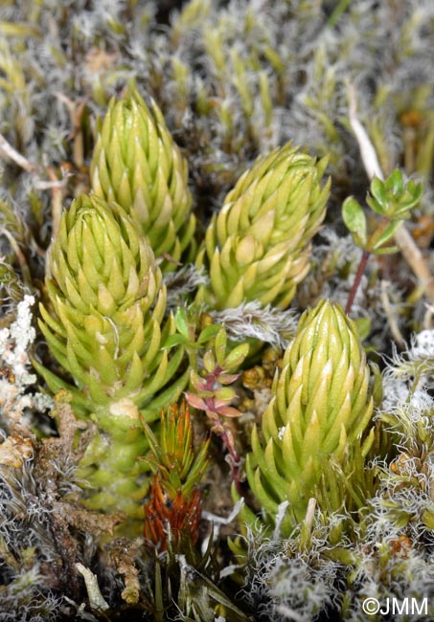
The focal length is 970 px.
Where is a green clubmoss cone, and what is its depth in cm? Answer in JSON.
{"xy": [109, 342], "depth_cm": 10.7}
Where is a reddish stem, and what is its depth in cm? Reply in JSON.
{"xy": [357, 280], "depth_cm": 12.1}
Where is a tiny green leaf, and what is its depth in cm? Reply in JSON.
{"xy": [354, 220], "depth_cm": 12.2}
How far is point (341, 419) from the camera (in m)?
0.104
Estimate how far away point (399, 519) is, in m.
0.102
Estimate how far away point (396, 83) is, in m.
0.152
